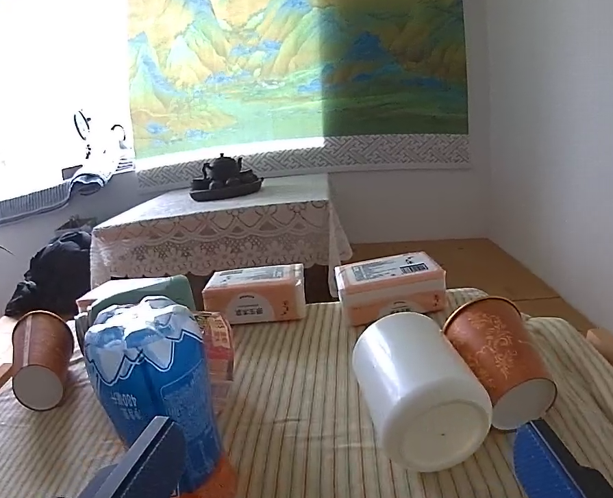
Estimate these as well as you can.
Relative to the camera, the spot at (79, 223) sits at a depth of 184 cm.
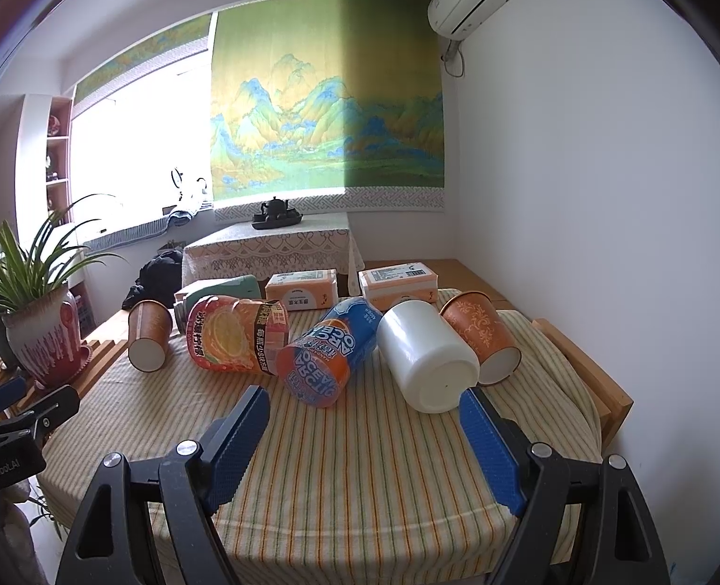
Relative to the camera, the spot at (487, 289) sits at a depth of 141 cm.
